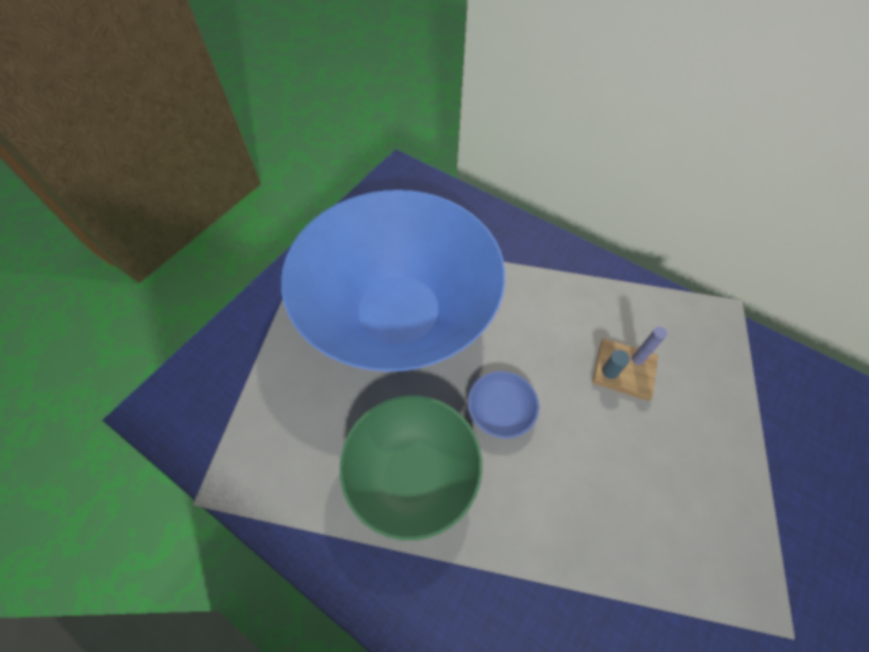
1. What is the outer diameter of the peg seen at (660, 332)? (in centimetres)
approx. 1.5 cm
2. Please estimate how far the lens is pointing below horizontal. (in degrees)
approx. 60°
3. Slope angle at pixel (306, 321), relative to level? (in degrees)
approx. 49°
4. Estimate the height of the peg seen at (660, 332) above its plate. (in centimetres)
approx. 6.6 cm
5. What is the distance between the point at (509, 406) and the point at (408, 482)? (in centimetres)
approx. 14.2 cm
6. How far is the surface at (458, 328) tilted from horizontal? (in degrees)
approx. 48°
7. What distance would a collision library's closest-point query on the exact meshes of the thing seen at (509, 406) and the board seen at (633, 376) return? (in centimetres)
approx. 7.5 cm
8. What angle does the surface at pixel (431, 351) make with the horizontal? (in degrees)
approx. 49°
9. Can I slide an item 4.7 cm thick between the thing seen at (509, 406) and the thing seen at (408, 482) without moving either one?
no
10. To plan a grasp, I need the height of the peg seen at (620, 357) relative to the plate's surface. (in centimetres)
approx. 3.6 cm
